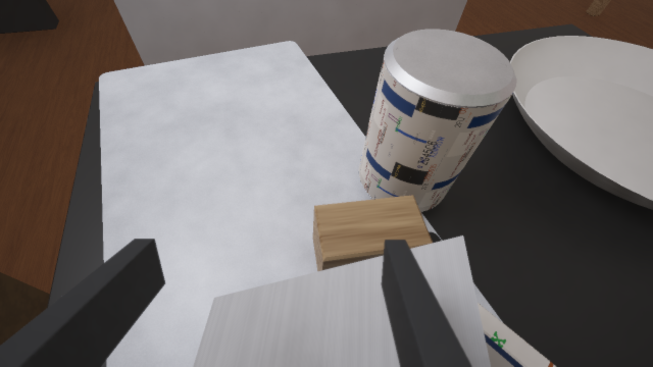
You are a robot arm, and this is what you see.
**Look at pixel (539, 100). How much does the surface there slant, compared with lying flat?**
0°

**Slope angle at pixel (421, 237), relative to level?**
1°

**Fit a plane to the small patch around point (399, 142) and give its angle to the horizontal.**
90°

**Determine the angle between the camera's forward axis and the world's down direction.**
37°

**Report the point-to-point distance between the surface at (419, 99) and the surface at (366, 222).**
0.073 metres

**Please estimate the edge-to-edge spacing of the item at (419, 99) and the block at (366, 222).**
0.013 metres

